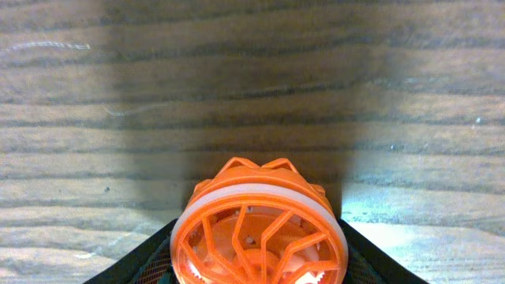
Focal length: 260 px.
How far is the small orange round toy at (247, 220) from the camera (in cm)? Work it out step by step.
Real span ≈ 4.4 cm
Edges: (177, 220), (335, 220)
Span in pixels = 335 − 177 = 158 px
Distance from the camera = focal length × real span / span in pixels = 260 × 4.4 / 158 = 7.2 cm
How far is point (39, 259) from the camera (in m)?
0.11
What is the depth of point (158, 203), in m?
0.10
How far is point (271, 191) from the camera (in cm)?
6.8
